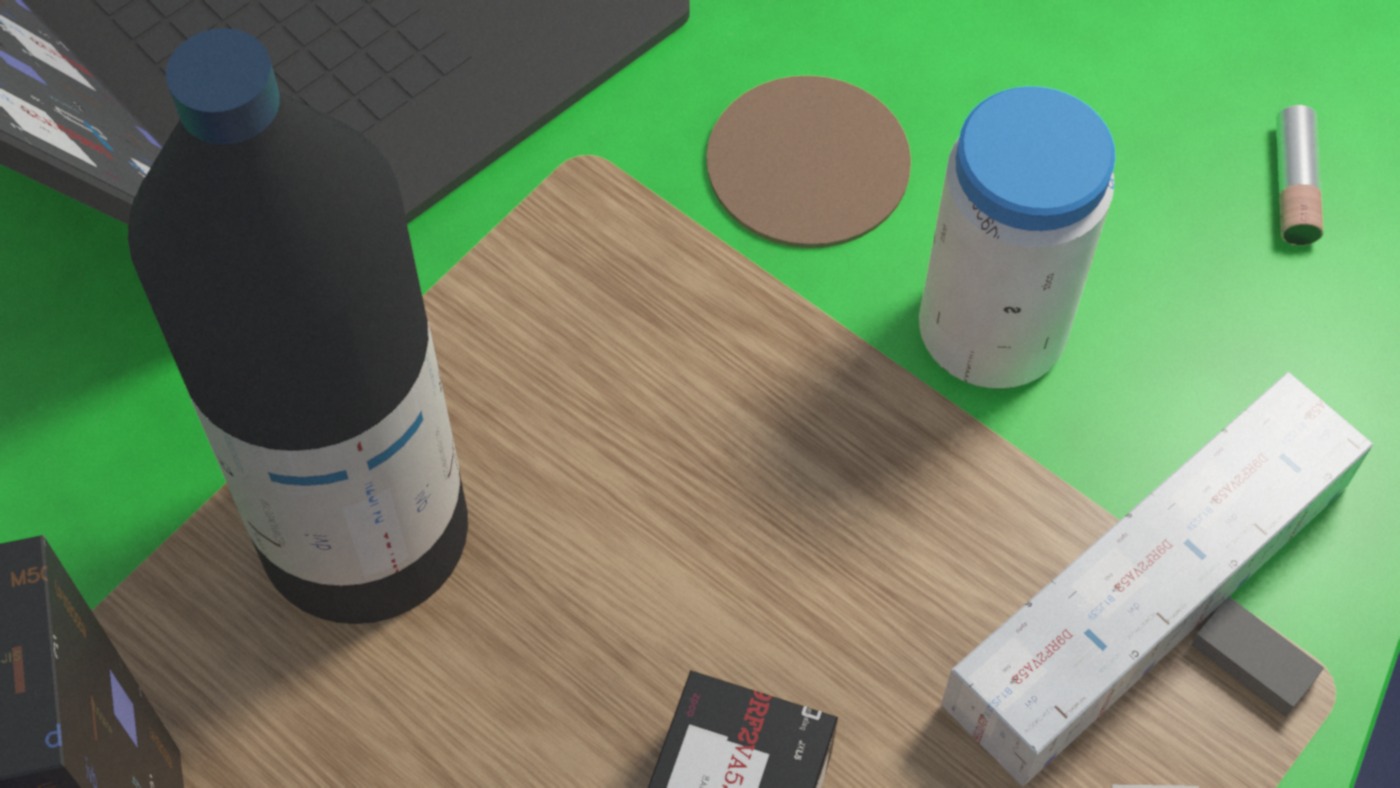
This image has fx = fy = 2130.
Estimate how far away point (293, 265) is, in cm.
65.1
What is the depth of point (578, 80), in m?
0.984
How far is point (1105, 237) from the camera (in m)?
0.959
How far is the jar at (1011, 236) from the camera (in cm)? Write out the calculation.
Real size ≈ 6.3 cm
Opposite edges: (936, 221), (1094, 253)
Size in pixels = √((1094 − 936)² + (253 − 221)²) = 161 px
Depth = focal length × real size ÷ size in pixels = 2130 × 6.3 ÷ 161 = 83.3 cm
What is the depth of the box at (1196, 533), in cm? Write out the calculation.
Real size ≈ 20.1 cm
Opposite edges: (975, 738), (1331, 409)
Size in pixels = √((1331 − 975)² + (738 − 409)²) = 485 px
Depth = focal length × real size ÷ size in pixels = 2130 × 20.1 ÷ 485 = 88.3 cm
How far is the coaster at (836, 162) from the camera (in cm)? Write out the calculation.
Real size ≈ 9.3 cm
Opposite edges: (707, 162), (910, 162)
Size in pixels = 910 − 707 = 203 px
Depth = focal length × real size ÷ size in pixels = 2130 × 9.3 ÷ 203 = 97.6 cm
